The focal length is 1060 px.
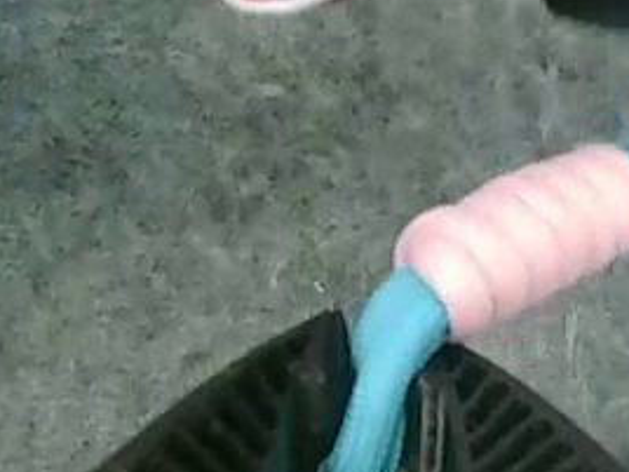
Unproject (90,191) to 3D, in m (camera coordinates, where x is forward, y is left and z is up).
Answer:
(0.259, 0.053, 0.011)

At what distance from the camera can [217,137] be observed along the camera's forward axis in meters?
0.262

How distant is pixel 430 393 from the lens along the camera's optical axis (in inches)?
4.84

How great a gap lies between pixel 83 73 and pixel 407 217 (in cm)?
8.5

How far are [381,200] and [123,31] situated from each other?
0.075 meters

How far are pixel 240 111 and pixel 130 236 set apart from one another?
0.040m

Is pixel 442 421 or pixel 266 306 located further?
pixel 266 306

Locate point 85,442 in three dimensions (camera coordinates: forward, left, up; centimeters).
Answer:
(25.7, 5.2, -4.8)

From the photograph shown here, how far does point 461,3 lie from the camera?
26.9cm

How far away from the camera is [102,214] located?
259mm

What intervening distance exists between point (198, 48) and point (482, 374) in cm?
16.0

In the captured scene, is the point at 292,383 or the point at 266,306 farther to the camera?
the point at 266,306

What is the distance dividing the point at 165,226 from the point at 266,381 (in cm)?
14.4

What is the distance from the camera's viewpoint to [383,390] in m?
0.126

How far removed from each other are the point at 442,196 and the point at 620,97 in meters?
0.055

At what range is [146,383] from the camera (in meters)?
0.258

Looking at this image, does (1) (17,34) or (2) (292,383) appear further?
(1) (17,34)

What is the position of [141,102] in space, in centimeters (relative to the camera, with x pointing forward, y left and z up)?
(26.1, 4.1, 3.2)

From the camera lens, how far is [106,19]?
0.262 meters

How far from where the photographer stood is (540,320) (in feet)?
0.873

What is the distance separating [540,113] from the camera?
0.269 metres
